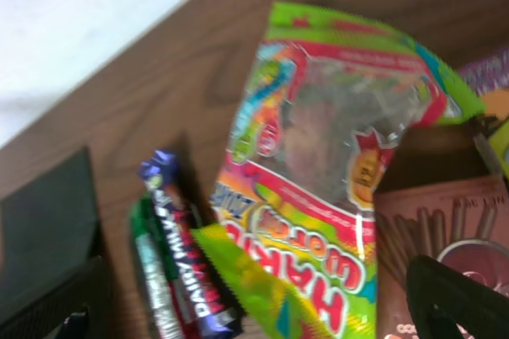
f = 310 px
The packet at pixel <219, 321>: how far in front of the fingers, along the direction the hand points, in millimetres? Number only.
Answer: 68
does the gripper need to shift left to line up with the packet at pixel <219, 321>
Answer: Yes
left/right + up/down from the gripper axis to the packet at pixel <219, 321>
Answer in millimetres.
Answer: left by 22 and down by 103
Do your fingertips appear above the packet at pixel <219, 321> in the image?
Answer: Yes
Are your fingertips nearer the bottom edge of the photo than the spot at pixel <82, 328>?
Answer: No
